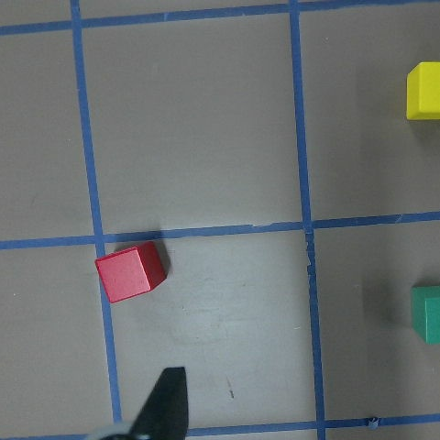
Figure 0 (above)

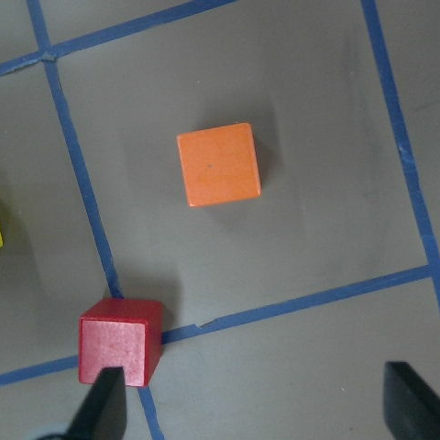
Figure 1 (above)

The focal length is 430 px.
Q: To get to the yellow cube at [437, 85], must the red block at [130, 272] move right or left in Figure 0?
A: right
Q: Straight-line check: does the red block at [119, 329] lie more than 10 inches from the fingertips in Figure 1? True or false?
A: false
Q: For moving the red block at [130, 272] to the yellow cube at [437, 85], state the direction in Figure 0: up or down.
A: up
